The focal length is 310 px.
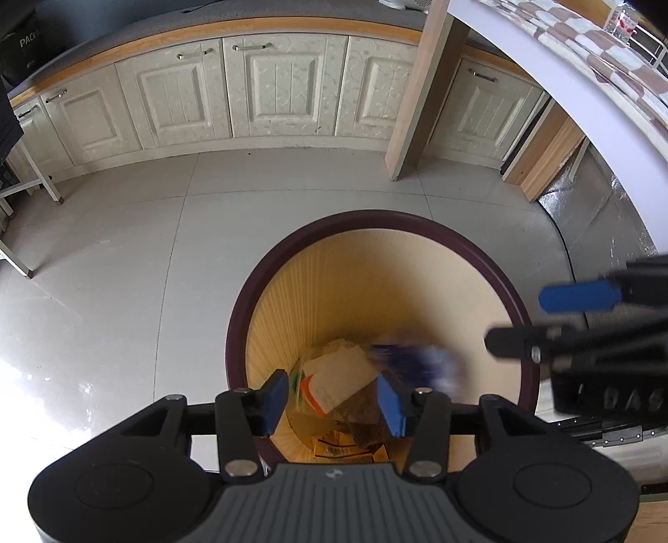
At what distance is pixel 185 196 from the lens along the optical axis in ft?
2.873

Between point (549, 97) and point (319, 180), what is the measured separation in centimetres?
89.8

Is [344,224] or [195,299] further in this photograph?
[195,299]

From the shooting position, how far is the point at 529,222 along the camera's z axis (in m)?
1.009

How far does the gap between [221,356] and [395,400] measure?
0.652m

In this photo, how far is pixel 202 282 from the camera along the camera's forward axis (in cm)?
76.5

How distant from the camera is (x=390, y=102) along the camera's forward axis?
2.751ft

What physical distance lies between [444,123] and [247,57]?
2.229 ft

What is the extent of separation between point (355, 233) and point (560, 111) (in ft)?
3.570

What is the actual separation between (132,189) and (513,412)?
1.178 metres

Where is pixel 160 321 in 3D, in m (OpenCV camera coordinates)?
(-0.441, 0.042, 0.710)

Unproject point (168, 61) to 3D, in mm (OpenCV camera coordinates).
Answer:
(-476, -701, 591)

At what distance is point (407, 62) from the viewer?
0.691 meters

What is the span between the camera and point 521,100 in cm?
75.7

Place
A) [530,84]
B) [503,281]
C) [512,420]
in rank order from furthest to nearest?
[530,84] → [503,281] → [512,420]

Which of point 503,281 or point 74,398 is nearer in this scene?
point 503,281

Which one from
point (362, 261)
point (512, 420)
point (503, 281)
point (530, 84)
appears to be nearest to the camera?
point (512, 420)

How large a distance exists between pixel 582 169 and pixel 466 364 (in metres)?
1.032

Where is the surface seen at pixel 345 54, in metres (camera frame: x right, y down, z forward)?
(0.033, -0.708, 0.672)

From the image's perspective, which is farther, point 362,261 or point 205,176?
point 205,176

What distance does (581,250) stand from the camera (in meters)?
0.869

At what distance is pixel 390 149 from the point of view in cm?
95.1

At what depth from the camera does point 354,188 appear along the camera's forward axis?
951 millimetres
